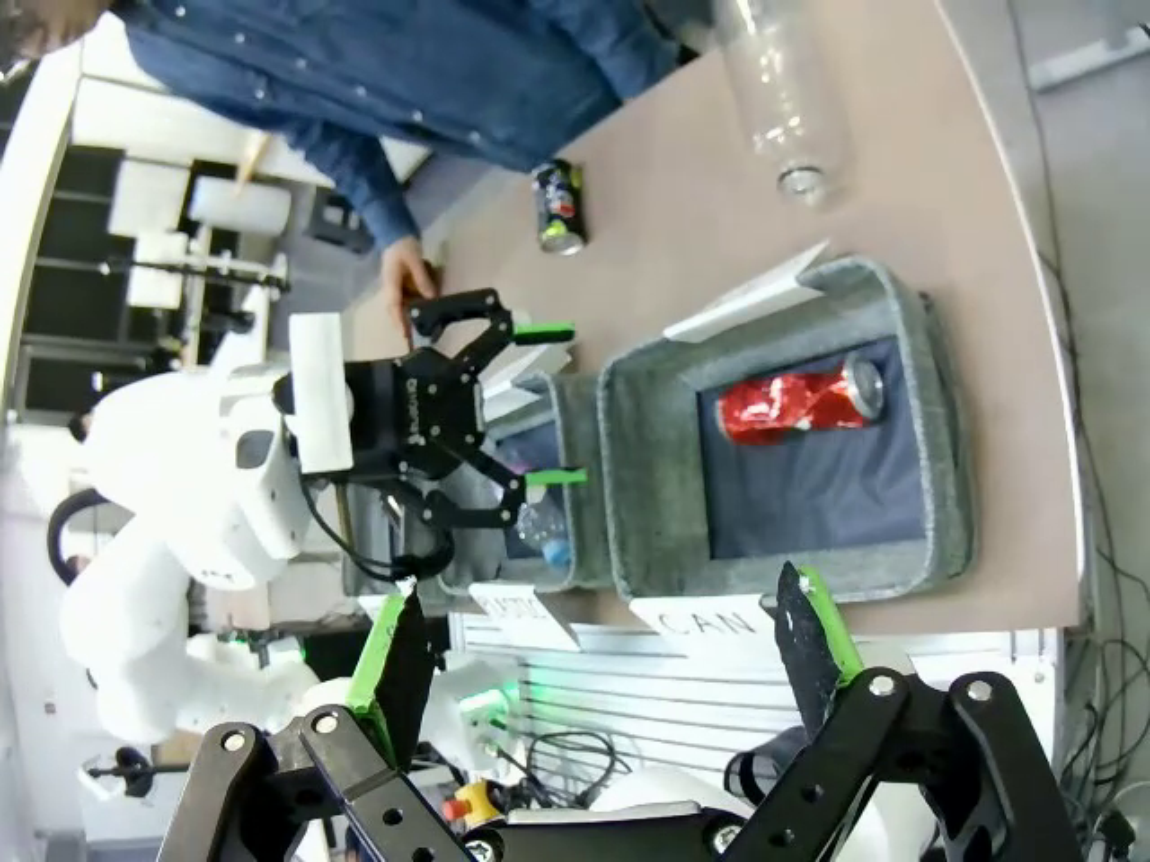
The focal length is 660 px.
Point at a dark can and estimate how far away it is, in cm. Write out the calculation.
Pixel: (559, 203)
Opposite edges: (536, 209), (583, 205)
Size in pixels = √((583 - 536)² + (209 - 205)²) = 47 px
Actual size ≈ 5.6 cm
Distance from the camera = focal length · actual size / size in pixels = 660 · 5.6 / 47 = 78.6 cm
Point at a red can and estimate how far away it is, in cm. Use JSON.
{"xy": [800, 397], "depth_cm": 48.3}
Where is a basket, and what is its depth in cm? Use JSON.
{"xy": [933, 448], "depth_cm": 36.7}
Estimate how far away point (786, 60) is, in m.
0.512
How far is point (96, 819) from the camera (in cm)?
356.7
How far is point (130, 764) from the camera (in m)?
1.336
